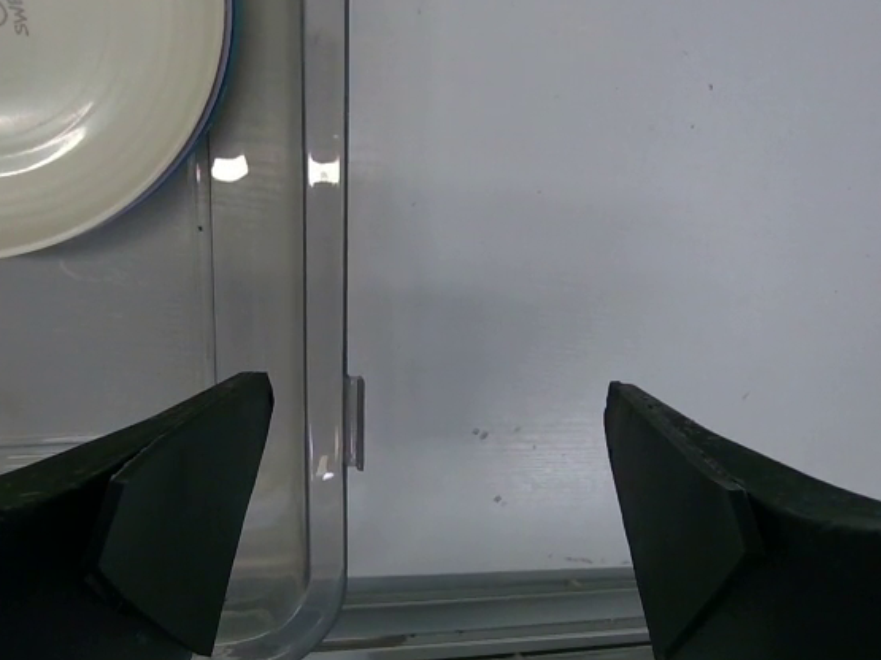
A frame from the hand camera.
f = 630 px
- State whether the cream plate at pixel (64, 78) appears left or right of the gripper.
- left
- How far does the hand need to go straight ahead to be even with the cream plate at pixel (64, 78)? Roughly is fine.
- 0.16 metres
